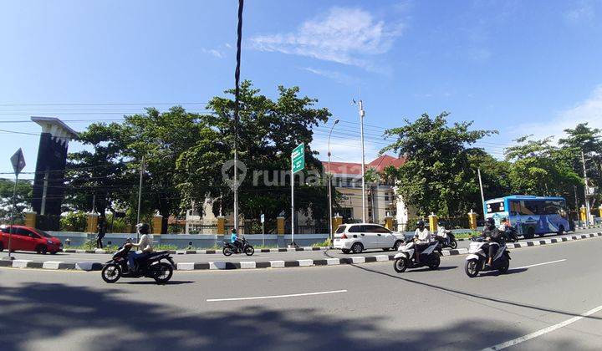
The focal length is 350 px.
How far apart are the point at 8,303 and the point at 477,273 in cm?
1050

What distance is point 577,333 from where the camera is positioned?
4.83 meters

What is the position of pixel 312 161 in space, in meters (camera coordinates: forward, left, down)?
(33.03, -1.06, -1.29)

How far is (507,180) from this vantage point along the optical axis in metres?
42.4

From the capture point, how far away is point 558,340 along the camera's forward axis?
455 centimetres

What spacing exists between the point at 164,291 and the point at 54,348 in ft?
11.4

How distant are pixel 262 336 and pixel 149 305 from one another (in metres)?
2.67

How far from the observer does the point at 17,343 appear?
13.9ft

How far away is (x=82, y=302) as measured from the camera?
6262mm

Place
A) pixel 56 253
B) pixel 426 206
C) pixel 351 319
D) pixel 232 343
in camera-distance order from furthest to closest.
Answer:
pixel 426 206 → pixel 56 253 → pixel 351 319 → pixel 232 343

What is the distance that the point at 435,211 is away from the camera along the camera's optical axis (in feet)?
120

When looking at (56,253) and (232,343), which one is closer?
(232,343)

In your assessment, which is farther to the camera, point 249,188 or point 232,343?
point 249,188

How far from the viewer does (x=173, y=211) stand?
38375mm

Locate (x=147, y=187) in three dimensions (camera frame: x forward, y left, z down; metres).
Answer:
(36.22, 15.75, 1.24)

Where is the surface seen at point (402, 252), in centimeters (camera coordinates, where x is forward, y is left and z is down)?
(1056, -304, 232)

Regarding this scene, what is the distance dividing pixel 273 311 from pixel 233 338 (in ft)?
4.85

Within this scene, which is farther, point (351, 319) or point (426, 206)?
point (426, 206)

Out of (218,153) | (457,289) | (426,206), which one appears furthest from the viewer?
(426,206)

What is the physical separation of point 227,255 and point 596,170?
204ft

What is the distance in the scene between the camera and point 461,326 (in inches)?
201

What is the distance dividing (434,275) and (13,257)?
51.8 ft

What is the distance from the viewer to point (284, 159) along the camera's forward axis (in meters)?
32.2
